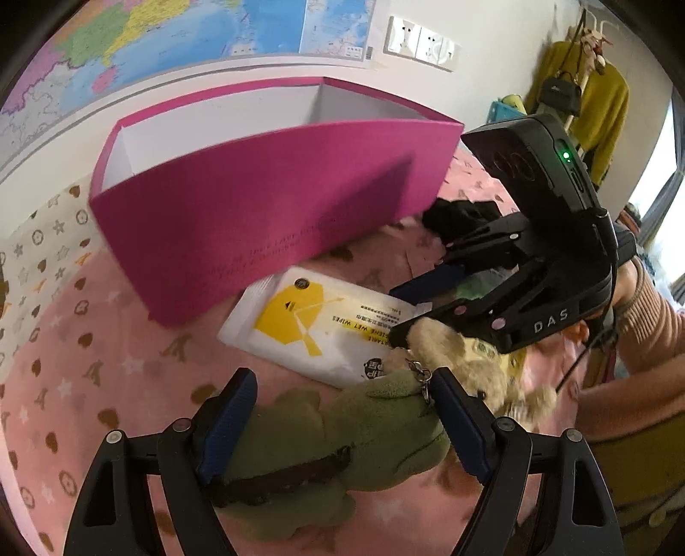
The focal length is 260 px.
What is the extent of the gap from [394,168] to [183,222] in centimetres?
14.8

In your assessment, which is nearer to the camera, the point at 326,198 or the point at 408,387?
the point at 408,387

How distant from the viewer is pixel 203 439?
6.3 centimetres

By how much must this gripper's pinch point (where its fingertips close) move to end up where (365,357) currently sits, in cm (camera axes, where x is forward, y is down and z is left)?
(3.1, 0.1, -1.4)

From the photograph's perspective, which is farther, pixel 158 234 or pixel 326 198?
pixel 326 198

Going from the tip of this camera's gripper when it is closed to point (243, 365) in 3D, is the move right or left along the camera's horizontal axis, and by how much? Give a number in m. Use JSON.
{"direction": "left", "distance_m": 0.059}

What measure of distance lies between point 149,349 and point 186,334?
3.1 centimetres

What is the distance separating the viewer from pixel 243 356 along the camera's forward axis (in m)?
0.151

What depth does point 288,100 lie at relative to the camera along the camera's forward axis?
0.904 ft

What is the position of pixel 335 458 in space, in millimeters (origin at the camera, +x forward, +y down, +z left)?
(92, 63, 3)

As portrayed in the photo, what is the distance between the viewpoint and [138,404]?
0.117 m

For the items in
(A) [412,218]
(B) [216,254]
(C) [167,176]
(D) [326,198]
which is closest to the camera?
(C) [167,176]

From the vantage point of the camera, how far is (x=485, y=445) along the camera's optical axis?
6.0cm

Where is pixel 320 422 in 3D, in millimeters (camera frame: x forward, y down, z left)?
(101, 51, 10)

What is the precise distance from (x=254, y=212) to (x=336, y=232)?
80 millimetres

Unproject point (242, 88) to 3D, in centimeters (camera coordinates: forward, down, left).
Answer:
(22.6, -25.5, 12.1)

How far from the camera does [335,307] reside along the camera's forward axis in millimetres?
180

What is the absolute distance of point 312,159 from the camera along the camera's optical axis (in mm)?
126

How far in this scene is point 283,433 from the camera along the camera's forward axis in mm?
95

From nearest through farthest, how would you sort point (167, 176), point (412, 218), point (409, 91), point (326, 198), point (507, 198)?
point (167, 176)
point (326, 198)
point (412, 218)
point (507, 198)
point (409, 91)

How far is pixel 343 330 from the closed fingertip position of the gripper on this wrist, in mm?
43

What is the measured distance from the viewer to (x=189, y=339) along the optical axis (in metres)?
0.150

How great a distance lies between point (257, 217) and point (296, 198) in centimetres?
2.5

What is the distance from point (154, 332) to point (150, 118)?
0.781 feet

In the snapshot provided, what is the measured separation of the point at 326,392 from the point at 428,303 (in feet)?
0.316

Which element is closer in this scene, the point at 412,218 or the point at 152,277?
the point at 152,277

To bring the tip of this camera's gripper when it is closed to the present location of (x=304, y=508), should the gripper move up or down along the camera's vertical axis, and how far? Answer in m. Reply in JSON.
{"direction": "down", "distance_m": 0.051}
